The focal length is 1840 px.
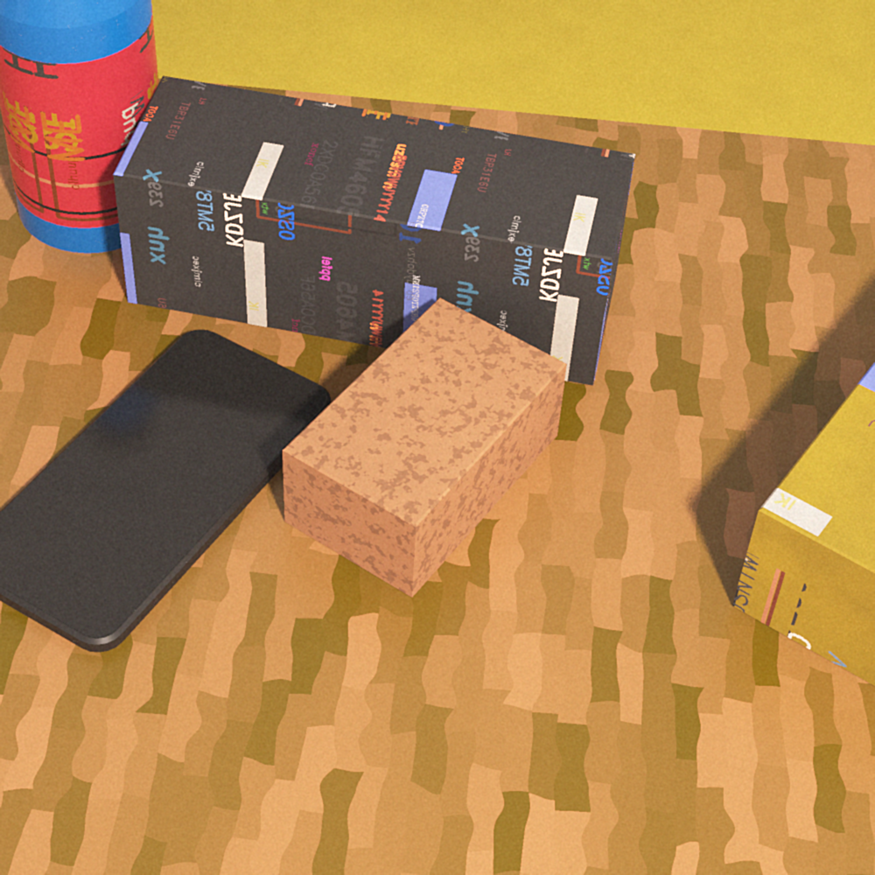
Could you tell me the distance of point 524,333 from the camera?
2.483 feet

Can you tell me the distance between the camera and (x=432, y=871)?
0.620 m

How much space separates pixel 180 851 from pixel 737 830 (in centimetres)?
19.1

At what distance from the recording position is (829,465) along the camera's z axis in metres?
0.670

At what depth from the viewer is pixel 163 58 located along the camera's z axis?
7.380ft

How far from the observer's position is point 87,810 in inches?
24.81

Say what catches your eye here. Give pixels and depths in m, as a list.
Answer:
- box [423,444]: 0.688 m

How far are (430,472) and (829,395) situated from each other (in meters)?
0.195

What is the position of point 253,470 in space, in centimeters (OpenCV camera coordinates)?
(-7.2, 1.3, 72.3)

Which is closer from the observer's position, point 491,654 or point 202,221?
point 491,654

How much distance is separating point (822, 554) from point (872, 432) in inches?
2.34

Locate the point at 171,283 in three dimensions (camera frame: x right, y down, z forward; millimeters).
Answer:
(-112, -65, 778)

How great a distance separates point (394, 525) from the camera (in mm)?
671

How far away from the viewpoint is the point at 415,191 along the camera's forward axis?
738 mm

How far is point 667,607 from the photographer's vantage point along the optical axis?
697mm

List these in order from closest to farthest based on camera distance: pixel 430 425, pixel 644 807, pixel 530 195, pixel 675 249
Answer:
pixel 644 807 → pixel 430 425 → pixel 530 195 → pixel 675 249

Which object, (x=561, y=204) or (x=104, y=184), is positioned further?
(x=104, y=184)

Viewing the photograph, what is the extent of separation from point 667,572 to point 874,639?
0.282 ft
